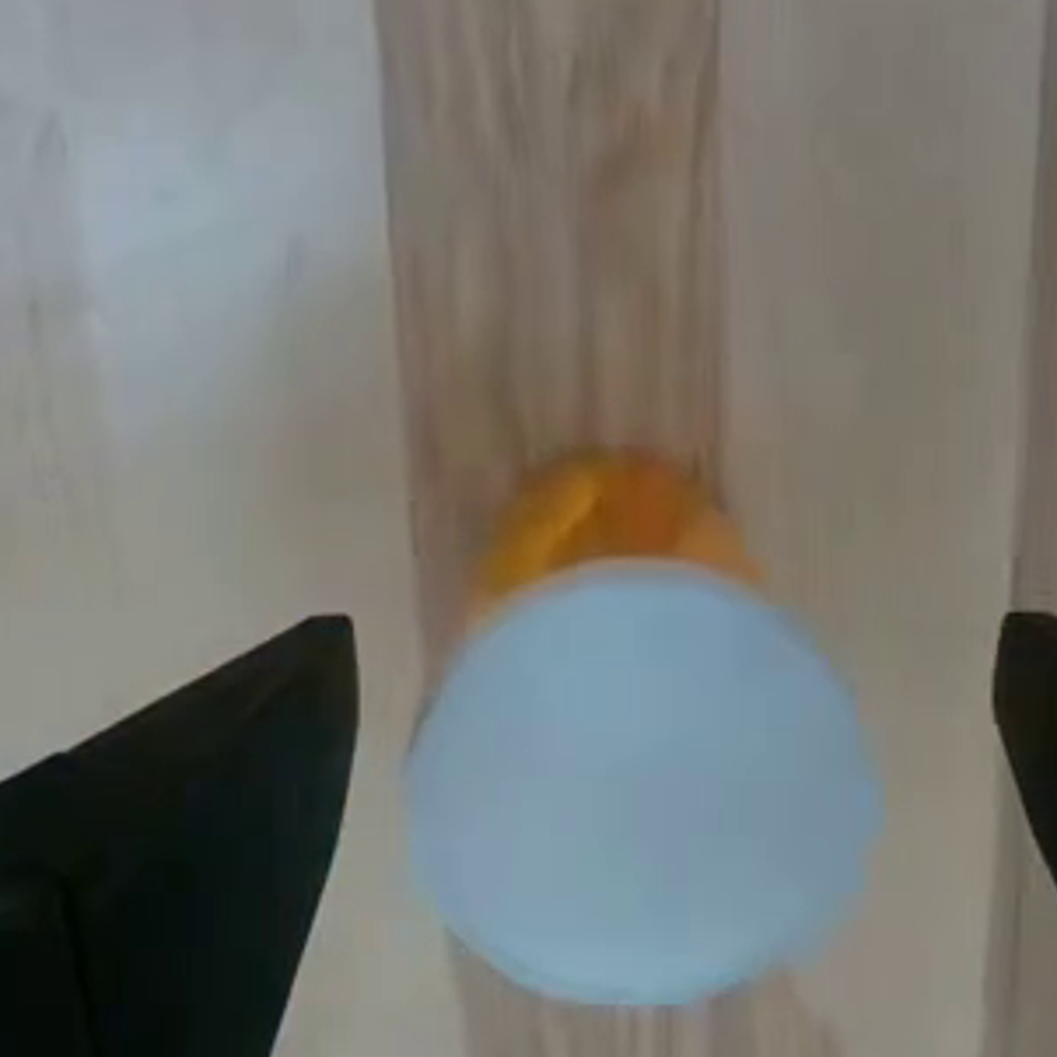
[request] Find the depth of the white cap at pixel (642, 789). I need it in inches. Return JSON.
[reply] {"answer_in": 4.2}
[request] Test: the white cap at pixel (642, 789) width greater than 1 inch? Return JSON.
[reply] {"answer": true}
